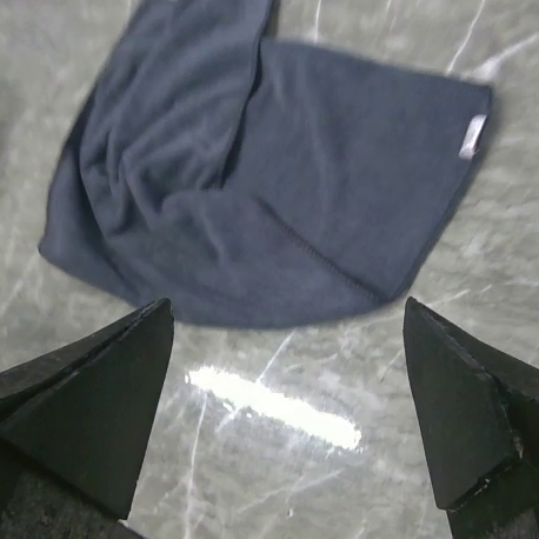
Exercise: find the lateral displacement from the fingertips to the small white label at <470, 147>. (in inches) From here, 5.0 inches right.
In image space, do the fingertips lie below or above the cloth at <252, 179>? The fingertips appear below the cloth at <252, 179> in the frame.
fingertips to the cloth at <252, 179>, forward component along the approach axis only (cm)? Around 22.8 centimeters forward.
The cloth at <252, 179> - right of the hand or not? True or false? False.
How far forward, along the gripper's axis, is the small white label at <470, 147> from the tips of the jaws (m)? Roughly 0.196 meters ahead of the tips.
